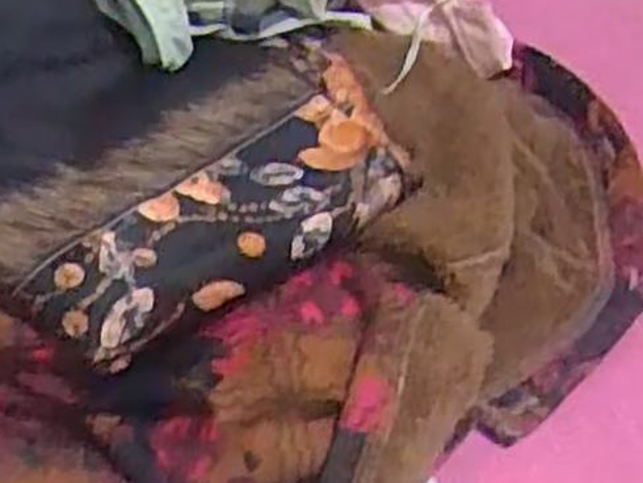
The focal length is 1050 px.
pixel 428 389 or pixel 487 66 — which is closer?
pixel 428 389

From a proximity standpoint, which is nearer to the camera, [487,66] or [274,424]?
[274,424]

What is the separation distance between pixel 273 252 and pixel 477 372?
10.9 cm

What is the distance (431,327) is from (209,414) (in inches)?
4.41

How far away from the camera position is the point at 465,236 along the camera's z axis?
531mm

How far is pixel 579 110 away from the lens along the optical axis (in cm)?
68.4

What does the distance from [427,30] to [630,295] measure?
0.660 feet

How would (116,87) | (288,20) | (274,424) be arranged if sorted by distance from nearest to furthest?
(274,424), (116,87), (288,20)

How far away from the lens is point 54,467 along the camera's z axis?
1.582ft

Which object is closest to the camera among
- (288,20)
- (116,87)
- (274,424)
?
(274,424)

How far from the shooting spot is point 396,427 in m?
0.477

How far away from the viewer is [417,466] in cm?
47.3

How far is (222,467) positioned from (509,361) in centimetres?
16.9

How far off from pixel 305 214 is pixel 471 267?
0.085 meters

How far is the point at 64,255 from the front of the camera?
45.8 centimetres

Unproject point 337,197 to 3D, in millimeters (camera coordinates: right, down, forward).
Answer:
(8, -22, 535)

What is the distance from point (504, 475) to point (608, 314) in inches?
4.09

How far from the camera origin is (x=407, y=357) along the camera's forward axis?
489 mm

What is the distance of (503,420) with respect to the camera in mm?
539

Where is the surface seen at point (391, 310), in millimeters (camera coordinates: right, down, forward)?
(33, 33, 510)

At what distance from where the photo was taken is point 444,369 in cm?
48.5

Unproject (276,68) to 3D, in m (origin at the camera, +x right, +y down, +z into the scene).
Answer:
(-0.025, -0.097, 0.584)

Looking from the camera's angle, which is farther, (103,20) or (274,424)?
(103,20)
